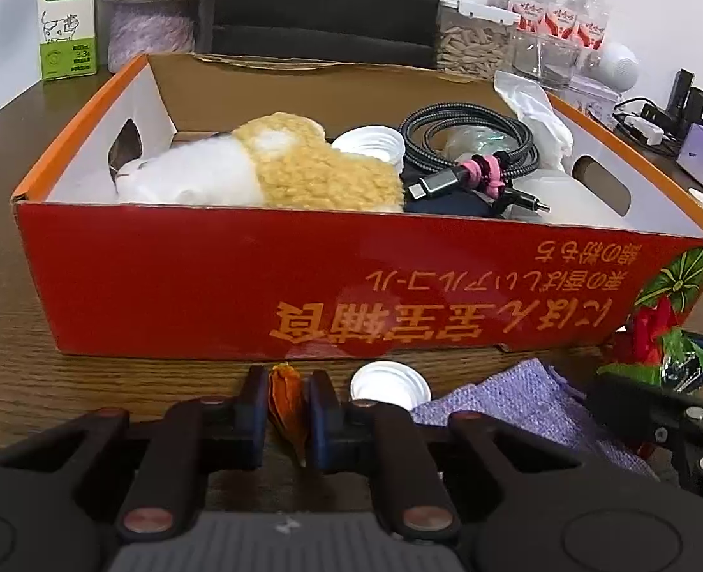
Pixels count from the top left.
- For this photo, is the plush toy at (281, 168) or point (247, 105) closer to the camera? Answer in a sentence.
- In the comparison between the plush toy at (281, 168) and point (247, 105), the closer to the camera is the plush toy at (281, 168).
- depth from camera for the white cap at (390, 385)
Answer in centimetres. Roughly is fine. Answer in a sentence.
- The white cap at (390, 385) appears at a camera distance of 17 centimetres.
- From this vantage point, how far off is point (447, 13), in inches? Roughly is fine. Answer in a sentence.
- In this image, the depth of point (447, 13) is roughly 19 inches.
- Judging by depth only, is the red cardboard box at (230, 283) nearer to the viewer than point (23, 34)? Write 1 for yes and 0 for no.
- 1
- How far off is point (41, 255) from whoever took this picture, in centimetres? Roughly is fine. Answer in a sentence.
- Looking through the camera, point (41, 255) is about 13 centimetres away.
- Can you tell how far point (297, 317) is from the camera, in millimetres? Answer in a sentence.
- The range from the camera to point (297, 317) is 166 millimetres.
